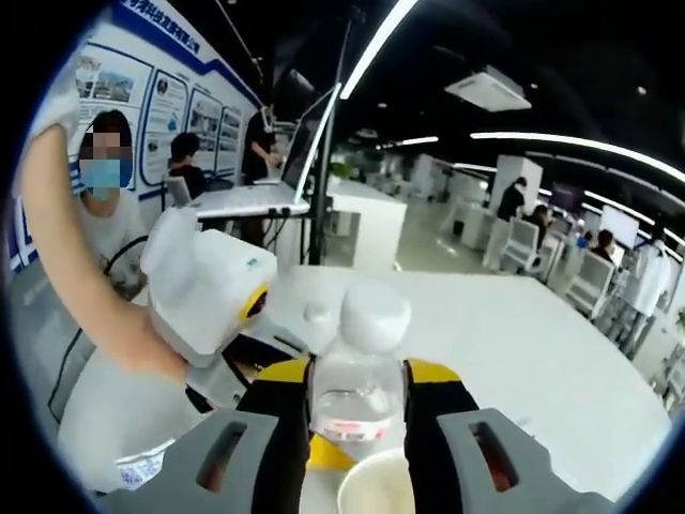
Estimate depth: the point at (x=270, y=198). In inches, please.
about 16.9 inches
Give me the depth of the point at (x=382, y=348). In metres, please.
about 0.098 metres
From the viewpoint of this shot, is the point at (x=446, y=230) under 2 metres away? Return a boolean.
false
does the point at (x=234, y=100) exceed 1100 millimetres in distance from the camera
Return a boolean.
true
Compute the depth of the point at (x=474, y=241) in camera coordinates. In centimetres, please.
about 363.2 centimetres
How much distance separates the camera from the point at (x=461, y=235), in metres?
about 3.982 metres
